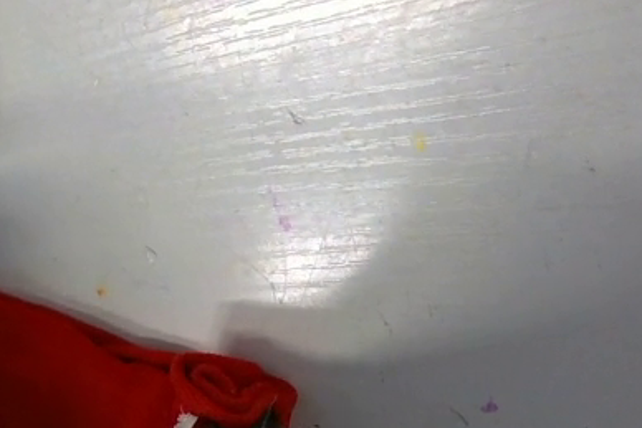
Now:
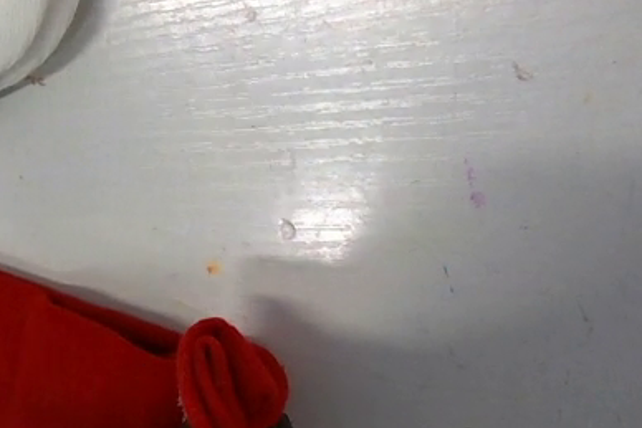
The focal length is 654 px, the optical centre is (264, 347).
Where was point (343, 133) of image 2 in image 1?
[177, 173]
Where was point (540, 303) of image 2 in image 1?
[349, 311]
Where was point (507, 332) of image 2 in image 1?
[329, 338]
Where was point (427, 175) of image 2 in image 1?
[245, 206]
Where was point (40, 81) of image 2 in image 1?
out of view
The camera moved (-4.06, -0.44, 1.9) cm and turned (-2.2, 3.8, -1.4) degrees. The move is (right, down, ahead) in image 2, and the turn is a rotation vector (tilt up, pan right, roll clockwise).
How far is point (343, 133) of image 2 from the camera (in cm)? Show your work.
Same point in image 1: (177, 173)
Lens distortion: small
With the camera's turn undone = (177, 173) rotated by (2.2, -3.8, 1.4) degrees = (136, 141)
Parallax in x = 136 - 343 = -207 px
Pixels from centre = 136 - 264 = -128 px
Depth = (focal length * move right - pixels from centre * move ahead) / parallax = (654 * (-4.06) - (-128) * 1.9) / (-207) = (-2655.24 - (-243.2)) / (-207) = -2412.04 / (-207) = 11.7 cm
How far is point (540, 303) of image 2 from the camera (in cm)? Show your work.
Same point in image 1: (349, 311)
Lens distortion: small
With the camera's turn undone = (349, 311) rotated by (2.2, -3.8, 1.4) degrees = (307, 288)
Parallax in x = 307 - 540 = -233 px
Pixels from centre = 307 - 264 = 43 px
Depth = (focal length * move right - pixels from centre * move ahead) / parallax = (654 * (-4.06) - 43 * 1.9) / (-233) = (-2655.24 - 81.7) / (-233) = -2736.94 / (-233) = 11.7 cm
